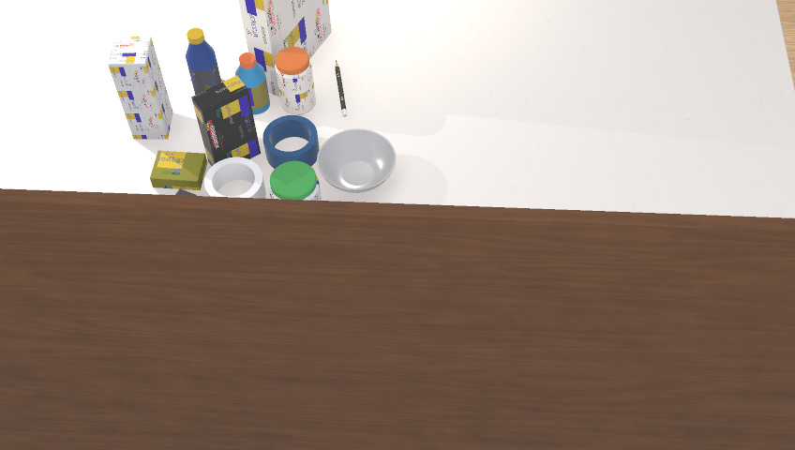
Input: Give the depth of the box at x=141, y=87 relative to the camera. Tell me briefly.
Output: 189 centimeters or so.
Input: the camera and the bowl at x=356, y=160 less than 400 centimeters apart?
Output: yes
Input: What's the depth of the spot at x=39, y=138 in this frame? Tell me briefly.
Output: I'd estimate 201 centimeters.
Input: Estimate the real-world distance between the box at x=141, y=87 and the bowl at x=356, y=160. Tell me briefly.
Output: Looks like 41 centimeters.
Input: What is the distance between the camera and the spot at x=225, y=168? Tell me briefly.
Output: Roughly 191 centimeters.
Input: how far the spot at x=168, y=112 from the spot at x=446, y=314
Tell me briefly.
Output: My estimate is 80 centimeters.
Input: Distance from camera to the spot at x=344, y=182: does it exceed 330 centimeters?
Output: no
Input: what is distance of the spot at x=168, y=112 to the camera
Tell me briefly.
Output: Estimated at 201 centimeters.
